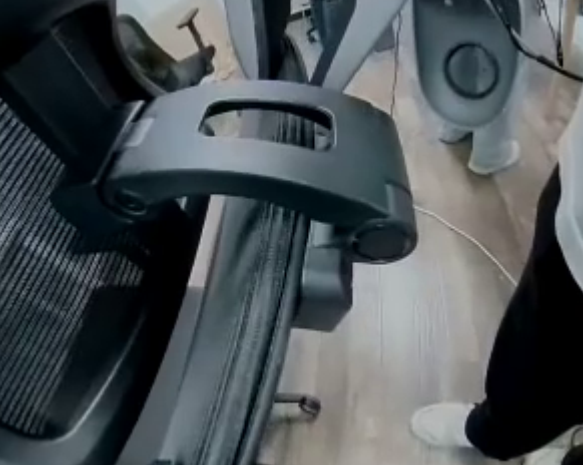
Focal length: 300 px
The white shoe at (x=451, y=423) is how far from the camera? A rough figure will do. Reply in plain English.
Somewhere near 647 millimeters.
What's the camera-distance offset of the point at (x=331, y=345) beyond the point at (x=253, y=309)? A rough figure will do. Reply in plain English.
786 millimeters behind.
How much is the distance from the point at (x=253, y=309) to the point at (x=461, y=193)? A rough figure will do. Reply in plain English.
Roughly 1227 millimeters.
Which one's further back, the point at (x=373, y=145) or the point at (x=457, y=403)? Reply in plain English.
The point at (x=457, y=403), it's more distant.
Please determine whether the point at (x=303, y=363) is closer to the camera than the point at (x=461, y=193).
Yes
